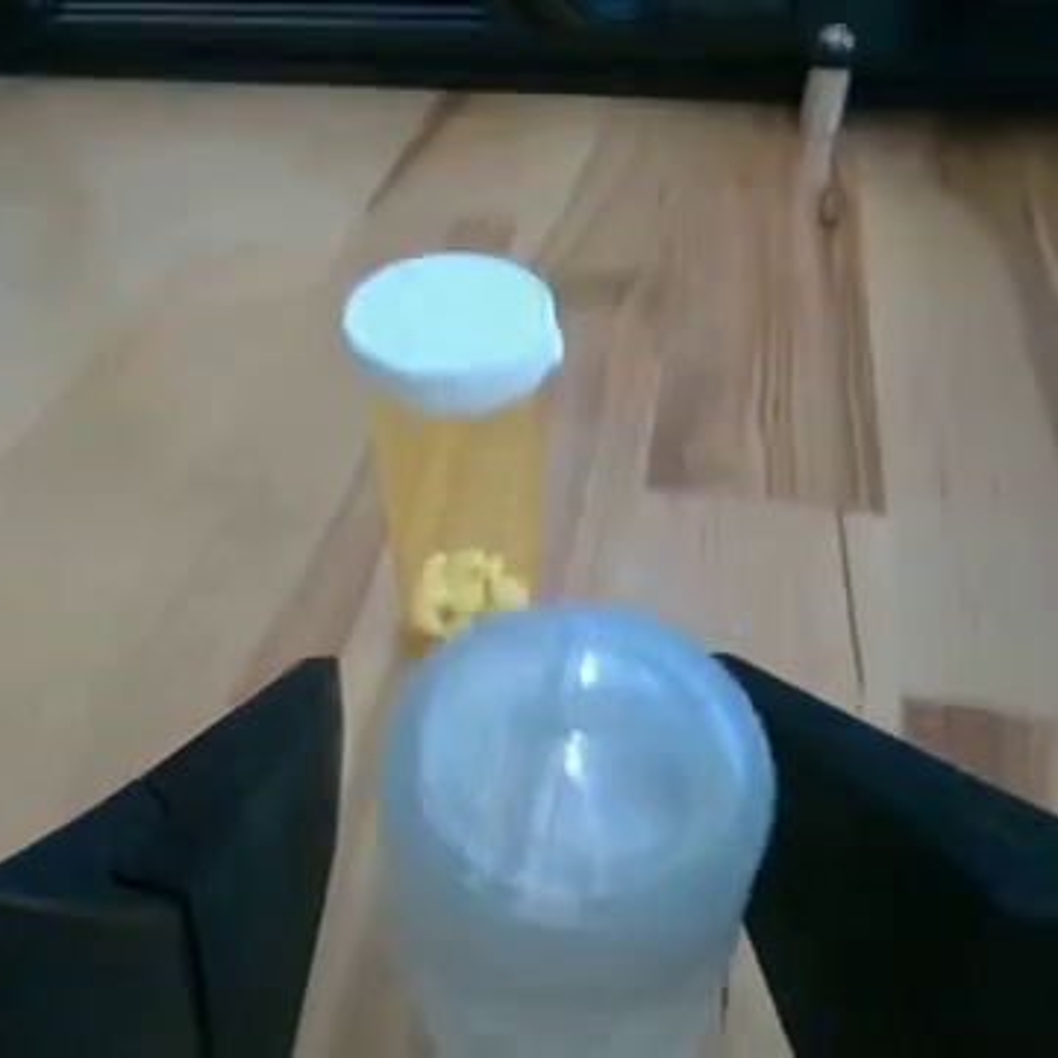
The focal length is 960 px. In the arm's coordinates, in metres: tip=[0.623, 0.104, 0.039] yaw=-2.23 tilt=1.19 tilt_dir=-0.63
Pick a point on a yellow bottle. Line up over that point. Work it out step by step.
Yellow bottle: pixel (454, 442)
Going straight down, the gripper lands at: (532, 848)
Error right in the image ≈ -0.009 m
Error up in the image ≈ 0.027 m
Image right, in the arm's axes = (cos(yaw), sin(yaw)) = (cos(-2.23), sin(-2.23)) = (-0.612, -0.790)
Image up, in the arm's axes = (-sin(yaw), cos(yaw)) = (0.790, -0.612)
Move = error right × image right + error up × image up = -0.009 × (-0.612, -0.790) + 0.027 × (0.790, -0.612) = (0.027, -0.009) m
New position = tip + move = (0.623, 0.104) + (0.027, -0.009) = (0.650, 0.095) m
Distance to move = √(0.027² + (-0.009)²) = 0.028 m
Lined up before moving (within 0.02 m)? 0.028 ≥ 0.02, so no
